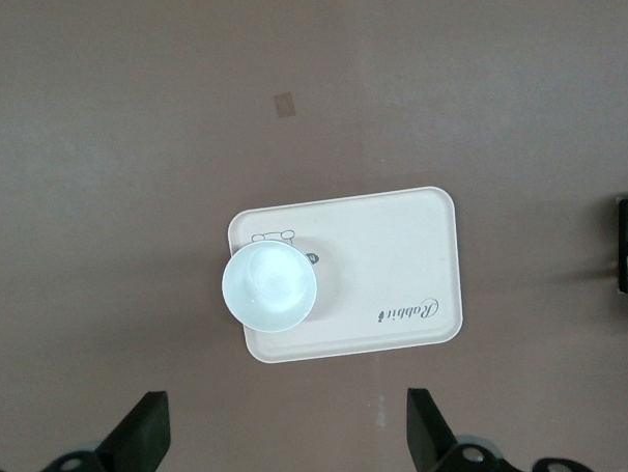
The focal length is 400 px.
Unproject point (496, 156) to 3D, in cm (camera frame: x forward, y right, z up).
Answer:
(53.0, 24.2, 10.5)

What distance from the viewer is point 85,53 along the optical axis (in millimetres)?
519

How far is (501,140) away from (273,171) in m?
0.30

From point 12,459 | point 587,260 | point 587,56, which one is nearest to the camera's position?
point 587,56

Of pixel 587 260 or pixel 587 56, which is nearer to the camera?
pixel 587 56

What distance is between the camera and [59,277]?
1.841 feet

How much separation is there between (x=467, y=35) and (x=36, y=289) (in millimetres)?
676

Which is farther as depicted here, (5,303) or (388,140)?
(5,303)

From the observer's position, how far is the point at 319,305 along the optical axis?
56.0 centimetres

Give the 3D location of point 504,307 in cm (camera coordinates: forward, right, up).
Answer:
(55.9, 26.8, -10.1)

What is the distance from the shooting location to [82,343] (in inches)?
22.62

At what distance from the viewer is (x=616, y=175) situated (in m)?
0.53

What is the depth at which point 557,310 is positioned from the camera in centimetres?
55.8

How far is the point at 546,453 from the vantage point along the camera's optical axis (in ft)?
1.93

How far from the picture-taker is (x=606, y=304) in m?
0.56

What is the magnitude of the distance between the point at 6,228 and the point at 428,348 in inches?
24.14

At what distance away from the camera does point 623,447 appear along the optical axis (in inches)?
23.04

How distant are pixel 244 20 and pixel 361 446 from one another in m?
0.61

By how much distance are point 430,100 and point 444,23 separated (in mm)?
94

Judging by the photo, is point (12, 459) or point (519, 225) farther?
point (12, 459)

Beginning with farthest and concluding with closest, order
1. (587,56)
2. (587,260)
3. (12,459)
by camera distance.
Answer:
(12,459) > (587,260) > (587,56)

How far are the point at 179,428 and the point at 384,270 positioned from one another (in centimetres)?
38.6

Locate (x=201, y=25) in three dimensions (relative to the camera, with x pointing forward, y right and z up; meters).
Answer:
(0.512, -0.142, 0.266)
